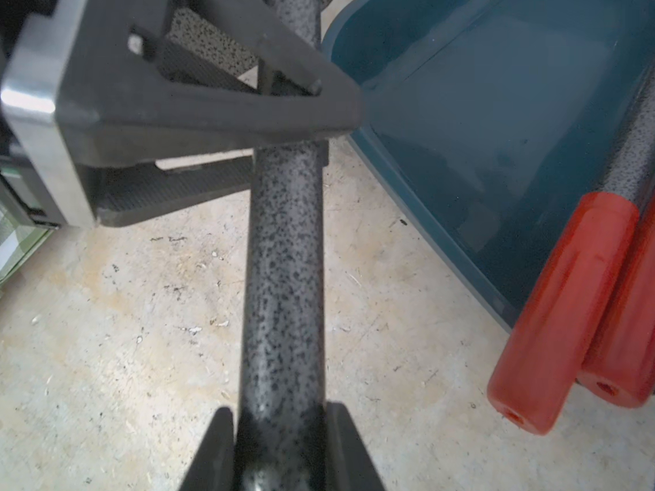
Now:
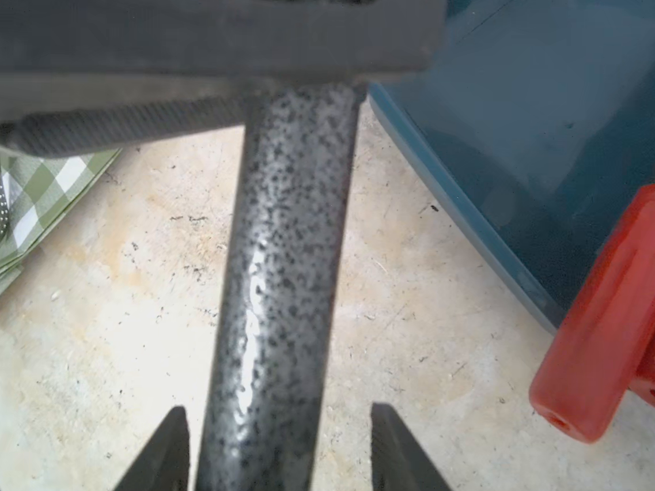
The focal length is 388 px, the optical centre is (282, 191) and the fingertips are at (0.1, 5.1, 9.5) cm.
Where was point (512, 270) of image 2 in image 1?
[473, 278]
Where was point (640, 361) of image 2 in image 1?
[585, 355]
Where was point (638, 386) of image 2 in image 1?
[585, 380]
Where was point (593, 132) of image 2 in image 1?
[550, 146]
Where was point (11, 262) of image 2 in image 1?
out of view
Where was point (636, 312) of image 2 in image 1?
[579, 309]
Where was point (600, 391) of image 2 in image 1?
[549, 385]
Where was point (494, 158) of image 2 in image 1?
[458, 173]
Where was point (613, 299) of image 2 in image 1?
[558, 299]
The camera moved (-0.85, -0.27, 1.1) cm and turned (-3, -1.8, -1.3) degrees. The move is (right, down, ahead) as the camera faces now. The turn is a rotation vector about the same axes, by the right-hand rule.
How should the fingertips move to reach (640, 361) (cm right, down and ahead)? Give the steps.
In image 1: (585, 355)
Lens distortion: small
Corrected for the turn = (585, 355) rotated by (3, 1.8, 1.3) degrees = (595, 342)
Disparity in x = 595 - 640 = -45 px
Pixels from centre = 595 - 282 = 313 px
Depth = (focal length * move right - pixels from centre * move ahead) / disparity = (388 * (-0.85) - 313 * 1.1) / (-45) = (-329.8 - 344.3) / (-45) = -674.1 / (-45) = 15.0 cm
Right of the camera: about 13.9 cm
Down from the camera: about 6.1 cm
From the fingertips = (right, down, depth) - fingertips = (13.9, 6.1, 15.0) - (0.1, 5.1, 9.5) = (13.8, 1.0, 5.5) cm
If I closed now, would that point be between the fingertips? no
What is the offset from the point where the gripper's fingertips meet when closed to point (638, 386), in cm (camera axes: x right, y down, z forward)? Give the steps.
In image 1: (585, 380)
Lens distortion: small
Corrected for the turn = (585, 380) rotated by (3, 1.8, 1.3) degrees = (593, 367)
Disparity in x = 593 - 638 = -45 px
Pixels from centre = 593 - 282 = 311 px
Depth = (focal length * move right - pixels from centre * move ahead) / disparity = (388 * (-0.85) - 311 * 1.1) / (-45) = (-329.8 - 342.1) / (-45) = -671.9 / (-45) = 14.9 cm
Right of the camera: about 13.7 cm
Down from the camera: about 7.0 cm
From the fingertips = (right, down, depth) - fingertips = (13.7, 7.0, 14.9) - (0.1, 5.1, 9.5) = (13.6, 1.9, 5.4) cm
If I closed now, would that point be between the fingertips? no
